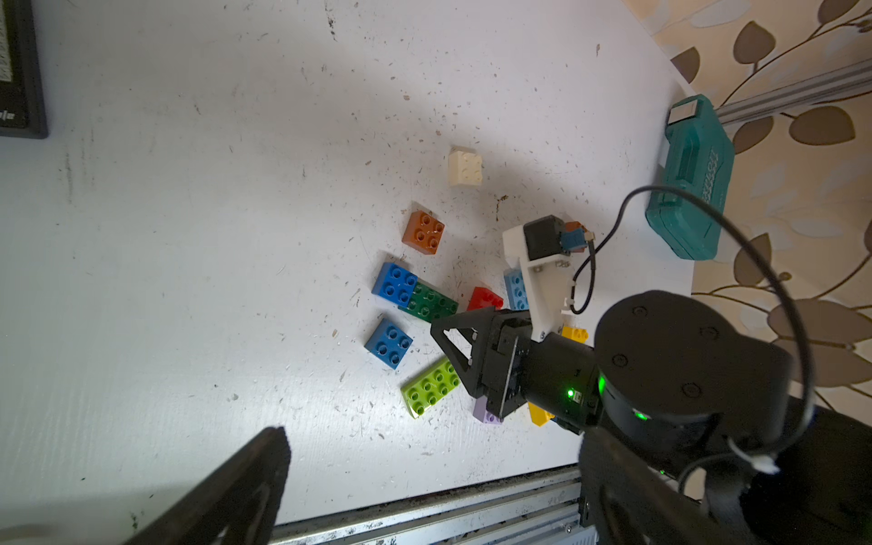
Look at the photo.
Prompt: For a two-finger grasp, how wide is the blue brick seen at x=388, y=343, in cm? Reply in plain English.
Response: The estimated width of the blue brick seen at x=388, y=343 is 4 centimeters.

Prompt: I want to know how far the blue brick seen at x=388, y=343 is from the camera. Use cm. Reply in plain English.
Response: The range from the camera to the blue brick seen at x=388, y=343 is 29 centimeters.

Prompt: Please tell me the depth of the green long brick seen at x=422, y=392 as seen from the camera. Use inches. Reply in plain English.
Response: Measured from the camera, the green long brick seen at x=422, y=392 is 12 inches away.

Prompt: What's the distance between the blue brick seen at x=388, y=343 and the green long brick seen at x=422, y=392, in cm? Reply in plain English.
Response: The Euclidean distance from the blue brick seen at x=388, y=343 to the green long brick seen at x=422, y=392 measures 7 centimeters.

